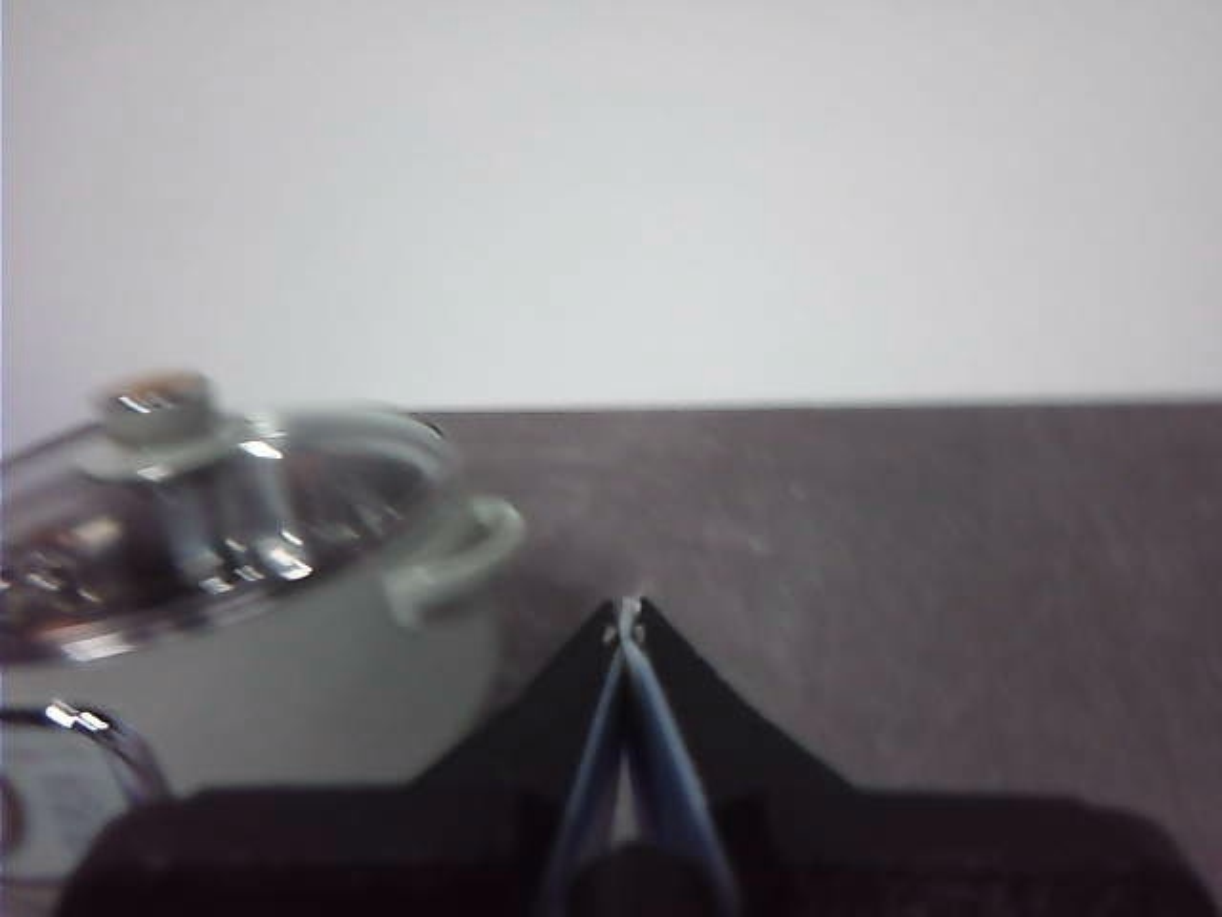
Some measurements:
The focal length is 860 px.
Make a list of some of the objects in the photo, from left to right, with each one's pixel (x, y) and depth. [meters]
1. shiny metal object: [138, 772]; 0.293 m
2. white pot with glass lid: [294, 597]; 0.308 m

